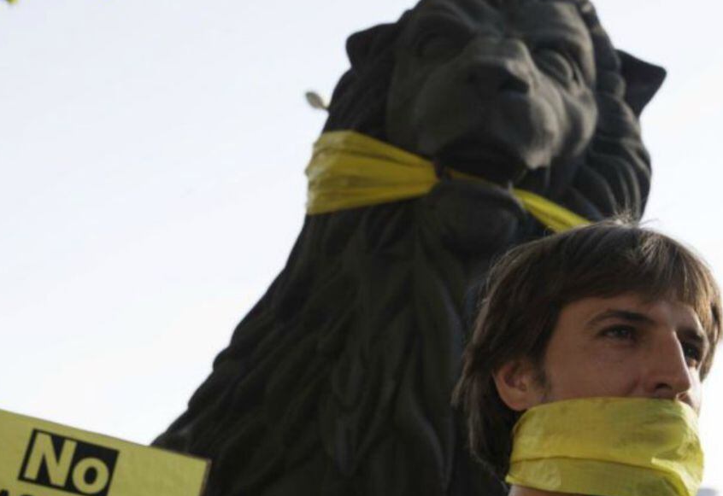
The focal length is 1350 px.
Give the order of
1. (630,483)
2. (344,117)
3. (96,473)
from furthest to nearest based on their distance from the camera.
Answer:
(344,117)
(96,473)
(630,483)

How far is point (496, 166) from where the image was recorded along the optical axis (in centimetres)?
435

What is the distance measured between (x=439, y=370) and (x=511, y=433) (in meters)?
2.18

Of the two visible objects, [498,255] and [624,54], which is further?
[624,54]

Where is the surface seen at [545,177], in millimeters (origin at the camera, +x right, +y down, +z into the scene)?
(612, -233, 4476)

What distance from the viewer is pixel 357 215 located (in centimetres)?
455

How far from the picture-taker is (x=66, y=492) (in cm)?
337

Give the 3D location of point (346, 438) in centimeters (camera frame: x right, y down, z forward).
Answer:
(-5, 58, 408)

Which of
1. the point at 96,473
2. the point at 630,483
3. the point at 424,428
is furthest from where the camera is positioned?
the point at 424,428

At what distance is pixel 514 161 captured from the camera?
14.2 ft

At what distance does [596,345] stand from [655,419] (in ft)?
0.46

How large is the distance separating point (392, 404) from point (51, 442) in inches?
44.8

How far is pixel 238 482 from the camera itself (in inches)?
167

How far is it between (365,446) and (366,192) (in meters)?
0.92

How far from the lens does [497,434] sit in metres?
1.97

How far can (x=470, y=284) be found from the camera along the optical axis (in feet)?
13.9

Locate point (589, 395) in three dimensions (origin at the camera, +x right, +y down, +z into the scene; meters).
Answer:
(0.30, 0.20, 1.80)

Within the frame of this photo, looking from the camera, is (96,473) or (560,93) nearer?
(96,473)

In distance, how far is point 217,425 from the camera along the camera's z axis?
4477 mm

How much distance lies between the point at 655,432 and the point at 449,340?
95.4 inches

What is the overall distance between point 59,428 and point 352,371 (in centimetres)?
112

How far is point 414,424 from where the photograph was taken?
13.2 feet

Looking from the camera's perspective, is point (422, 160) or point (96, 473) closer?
point (96, 473)
